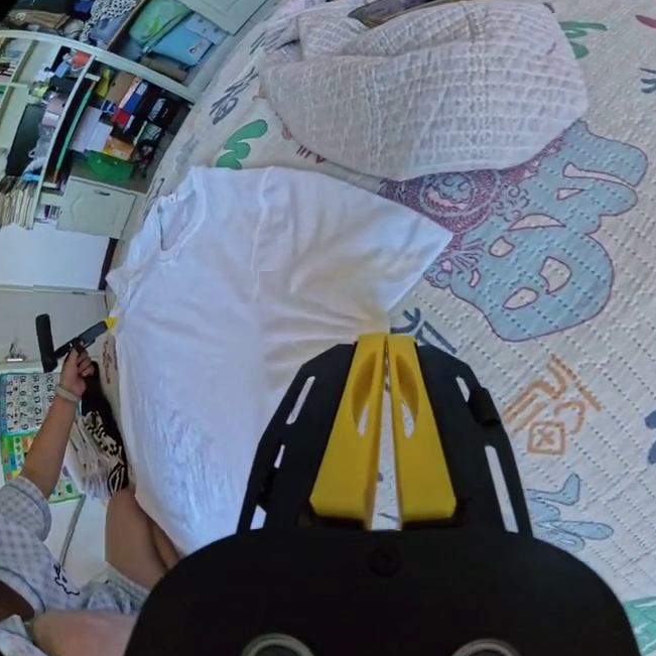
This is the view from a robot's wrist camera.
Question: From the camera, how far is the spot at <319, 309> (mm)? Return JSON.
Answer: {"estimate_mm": 205}

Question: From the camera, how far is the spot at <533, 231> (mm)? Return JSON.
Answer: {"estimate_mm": 121}

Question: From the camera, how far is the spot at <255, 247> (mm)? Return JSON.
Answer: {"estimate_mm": 254}

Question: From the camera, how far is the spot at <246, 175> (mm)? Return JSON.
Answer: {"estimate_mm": 271}

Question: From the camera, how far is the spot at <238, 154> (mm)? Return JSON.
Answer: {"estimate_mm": 280}

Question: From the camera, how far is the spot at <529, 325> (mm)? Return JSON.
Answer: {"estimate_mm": 121}

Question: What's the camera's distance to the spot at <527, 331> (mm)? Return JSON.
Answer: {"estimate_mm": 122}

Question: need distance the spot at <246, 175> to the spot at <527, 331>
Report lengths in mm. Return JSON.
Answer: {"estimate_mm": 289}

